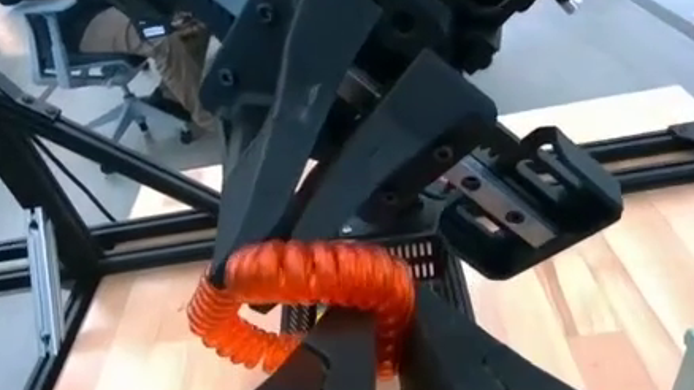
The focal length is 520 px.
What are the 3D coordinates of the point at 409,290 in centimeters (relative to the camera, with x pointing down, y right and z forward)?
(1.7, 1.1, 9.3)

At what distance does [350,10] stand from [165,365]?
43.4 cm

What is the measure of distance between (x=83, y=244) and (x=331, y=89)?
523 millimetres

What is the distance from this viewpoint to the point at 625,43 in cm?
255.0

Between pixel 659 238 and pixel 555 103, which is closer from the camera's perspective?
pixel 659 238

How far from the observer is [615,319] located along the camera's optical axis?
0.43m

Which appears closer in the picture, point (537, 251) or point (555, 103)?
point (537, 251)

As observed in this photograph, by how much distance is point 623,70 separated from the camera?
236.6 cm

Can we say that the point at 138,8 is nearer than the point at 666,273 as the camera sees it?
Yes

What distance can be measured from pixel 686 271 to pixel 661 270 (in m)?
0.02

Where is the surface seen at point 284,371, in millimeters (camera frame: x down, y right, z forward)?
(23, -8, 65)

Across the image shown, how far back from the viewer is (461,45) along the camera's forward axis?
6.14 inches

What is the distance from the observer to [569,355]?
410 millimetres

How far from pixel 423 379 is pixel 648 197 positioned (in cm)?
54.6

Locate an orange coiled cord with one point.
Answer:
[303,275]

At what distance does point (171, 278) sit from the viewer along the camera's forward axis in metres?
0.56

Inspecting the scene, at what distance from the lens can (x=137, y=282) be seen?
1.862ft

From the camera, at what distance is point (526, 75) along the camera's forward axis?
2.48 meters
